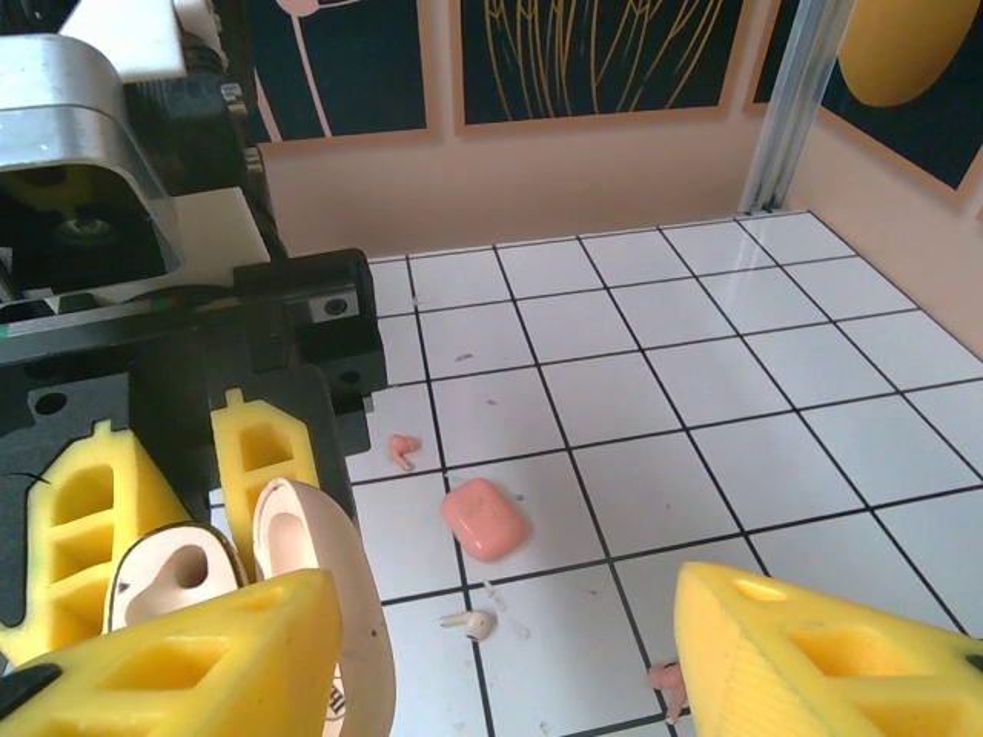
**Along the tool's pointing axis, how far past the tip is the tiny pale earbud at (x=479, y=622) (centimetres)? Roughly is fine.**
20

